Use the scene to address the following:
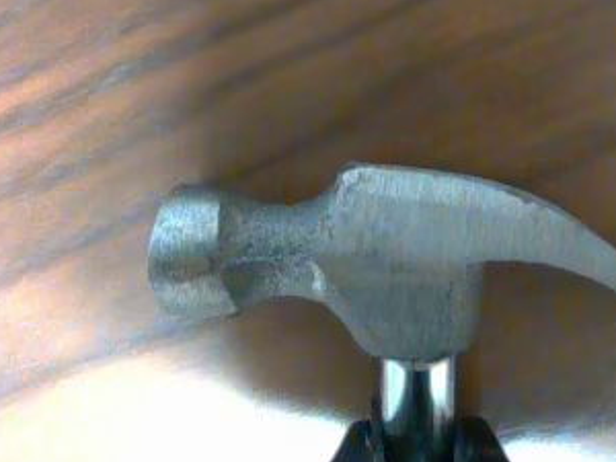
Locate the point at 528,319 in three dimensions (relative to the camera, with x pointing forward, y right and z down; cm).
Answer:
(8.7, 3.0, 1.2)

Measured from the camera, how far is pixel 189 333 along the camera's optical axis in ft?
0.328

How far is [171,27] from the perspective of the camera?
8.8 cm

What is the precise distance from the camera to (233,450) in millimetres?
104

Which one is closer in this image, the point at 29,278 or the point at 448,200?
the point at 448,200

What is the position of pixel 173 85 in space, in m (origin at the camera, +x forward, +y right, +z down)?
(0.090, -0.017, -0.019)

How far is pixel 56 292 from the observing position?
0.337 feet

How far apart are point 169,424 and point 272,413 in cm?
1.6

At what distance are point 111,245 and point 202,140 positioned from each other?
0.021m

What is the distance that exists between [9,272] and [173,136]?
0.033 metres

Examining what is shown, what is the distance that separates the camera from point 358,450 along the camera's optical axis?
0.269ft

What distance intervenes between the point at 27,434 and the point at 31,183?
1.60 inches

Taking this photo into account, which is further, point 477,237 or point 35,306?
point 35,306

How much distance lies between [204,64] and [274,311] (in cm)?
3.5

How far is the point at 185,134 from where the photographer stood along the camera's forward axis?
0.092m

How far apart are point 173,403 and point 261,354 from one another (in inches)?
0.65

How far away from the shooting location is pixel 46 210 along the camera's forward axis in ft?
0.326

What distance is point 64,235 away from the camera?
10.0cm

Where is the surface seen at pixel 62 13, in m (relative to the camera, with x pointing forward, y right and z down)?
(0.091, -0.031, -0.028)

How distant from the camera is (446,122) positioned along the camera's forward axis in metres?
0.083
